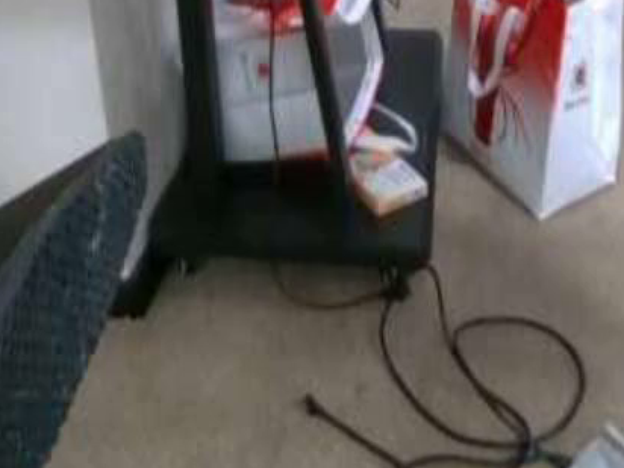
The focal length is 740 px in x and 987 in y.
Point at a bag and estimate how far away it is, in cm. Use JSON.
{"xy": [532, 61], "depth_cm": 115.2}
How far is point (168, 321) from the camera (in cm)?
102.6
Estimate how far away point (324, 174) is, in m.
1.151
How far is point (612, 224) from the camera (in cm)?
120.1
